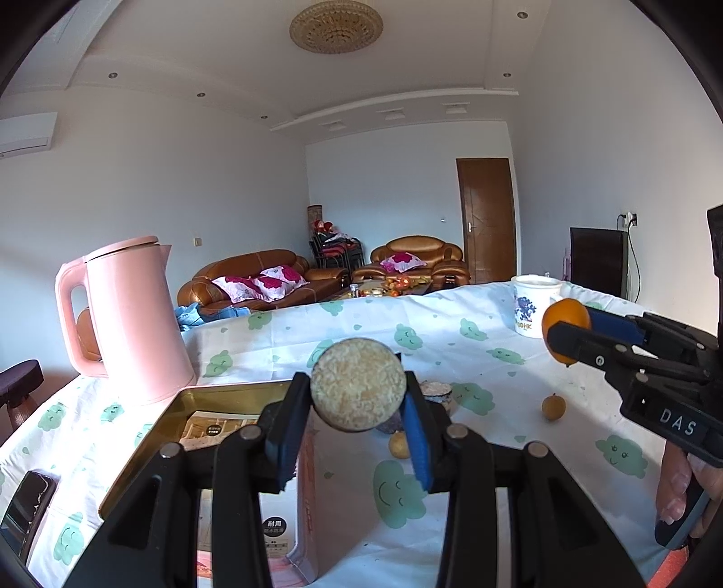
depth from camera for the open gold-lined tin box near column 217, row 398 0.9 ft
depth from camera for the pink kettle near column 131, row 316 0.9 ft
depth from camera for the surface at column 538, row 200 9.4 ft
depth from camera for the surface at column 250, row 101 8.5 ft
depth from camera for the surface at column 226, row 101 7.9 ft
